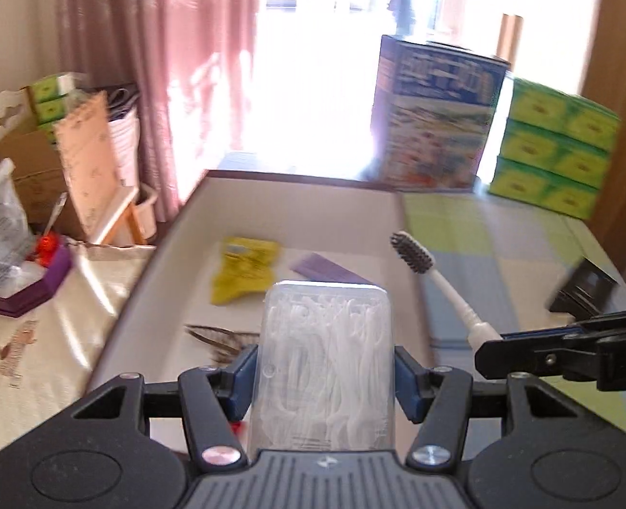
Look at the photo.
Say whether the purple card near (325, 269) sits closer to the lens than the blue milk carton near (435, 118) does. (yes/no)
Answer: Yes
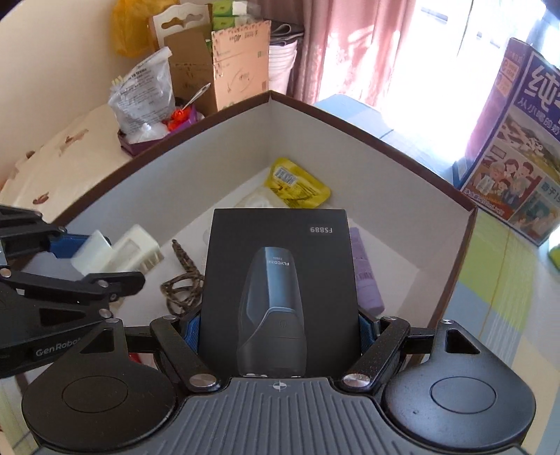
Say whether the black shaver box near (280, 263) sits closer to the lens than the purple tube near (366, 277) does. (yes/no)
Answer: Yes
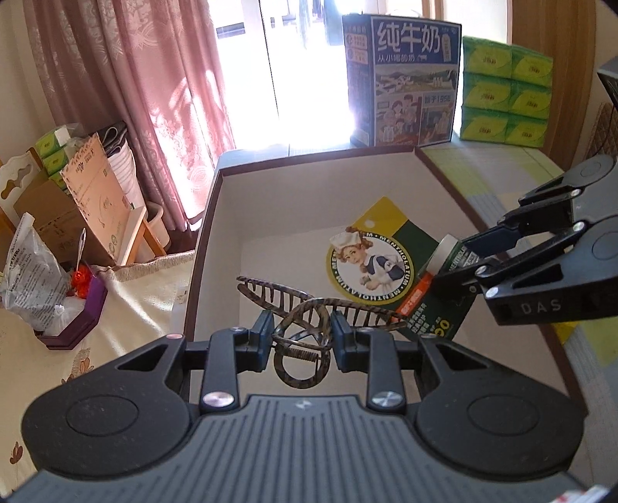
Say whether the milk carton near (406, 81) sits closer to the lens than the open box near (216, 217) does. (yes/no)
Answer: No
